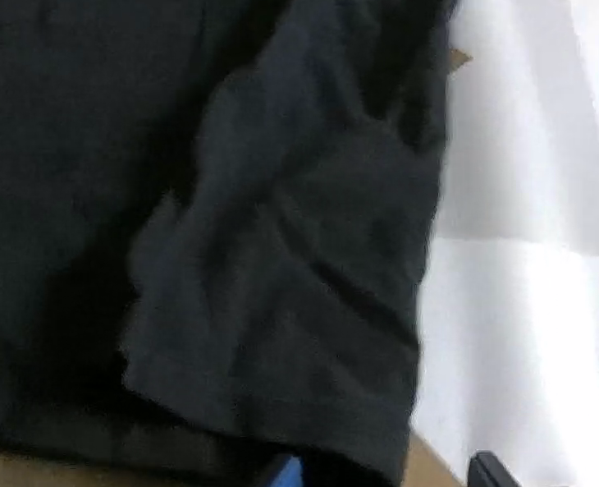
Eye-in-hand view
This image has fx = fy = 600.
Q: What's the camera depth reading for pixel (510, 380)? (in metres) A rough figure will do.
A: Estimated at 0.19 metres.
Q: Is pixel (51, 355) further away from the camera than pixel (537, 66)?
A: no
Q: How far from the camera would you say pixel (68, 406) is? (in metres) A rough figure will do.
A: It's roughly 0.18 metres from the lens.
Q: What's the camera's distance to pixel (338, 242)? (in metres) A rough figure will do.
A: Maybe 0.20 metres.
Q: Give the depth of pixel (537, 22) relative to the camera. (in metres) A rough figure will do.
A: Estimated at 0.28 metres.
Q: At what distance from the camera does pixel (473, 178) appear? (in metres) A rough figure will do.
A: It's roughly 0.23 metres from the lens.
